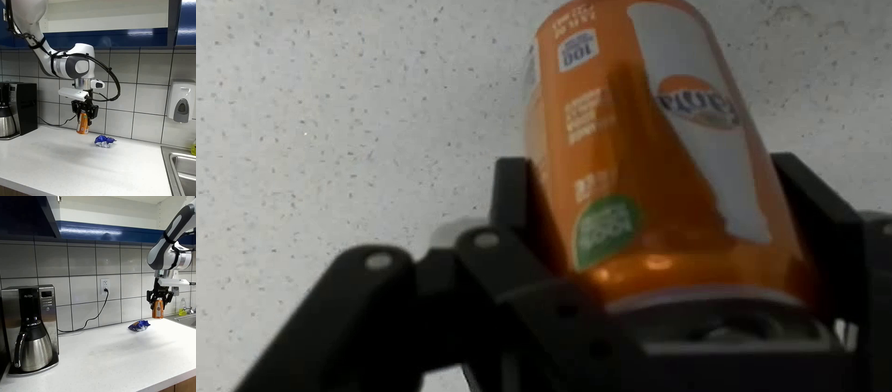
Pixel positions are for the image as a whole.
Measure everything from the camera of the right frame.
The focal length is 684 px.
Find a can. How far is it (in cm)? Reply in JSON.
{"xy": [641, 145], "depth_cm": 13.5}
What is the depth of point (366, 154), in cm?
39.5
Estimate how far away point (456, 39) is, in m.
0.366
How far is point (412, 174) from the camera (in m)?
0.404
